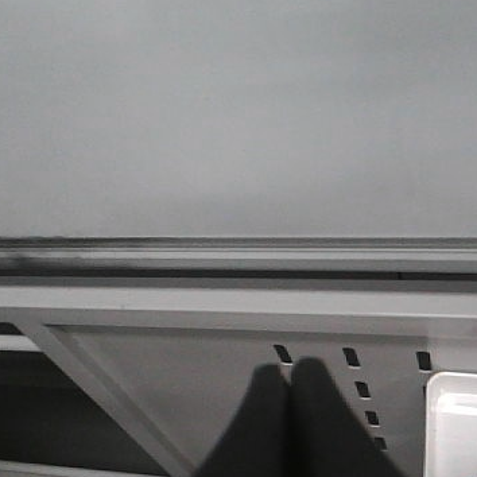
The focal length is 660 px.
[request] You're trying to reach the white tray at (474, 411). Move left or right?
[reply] Right
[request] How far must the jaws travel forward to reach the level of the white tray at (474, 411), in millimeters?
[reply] Roughly 195 mm
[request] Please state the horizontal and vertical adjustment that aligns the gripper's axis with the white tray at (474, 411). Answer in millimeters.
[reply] Right: 98 mm and down: 141 mm
